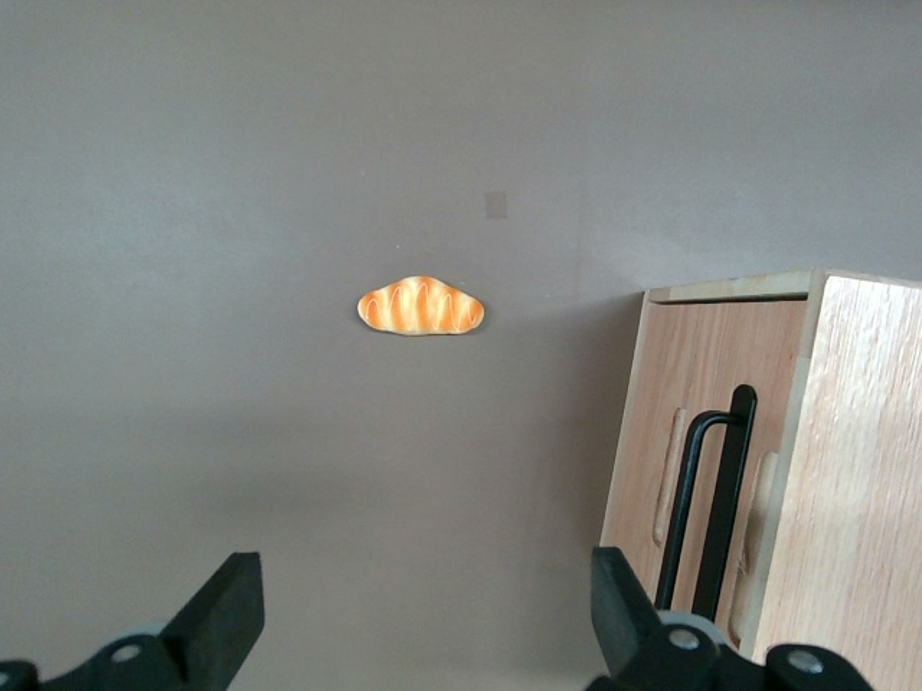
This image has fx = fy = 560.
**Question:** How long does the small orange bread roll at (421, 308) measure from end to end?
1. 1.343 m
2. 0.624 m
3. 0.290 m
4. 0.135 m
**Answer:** 4

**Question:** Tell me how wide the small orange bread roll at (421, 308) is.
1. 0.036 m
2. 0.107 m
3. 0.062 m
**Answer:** 3

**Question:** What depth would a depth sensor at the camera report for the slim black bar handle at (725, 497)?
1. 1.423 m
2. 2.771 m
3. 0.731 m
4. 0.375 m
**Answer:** 4

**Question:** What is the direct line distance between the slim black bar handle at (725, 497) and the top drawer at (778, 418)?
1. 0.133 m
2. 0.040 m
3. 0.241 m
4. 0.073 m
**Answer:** 4

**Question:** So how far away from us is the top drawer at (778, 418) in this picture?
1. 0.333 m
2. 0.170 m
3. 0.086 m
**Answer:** 1

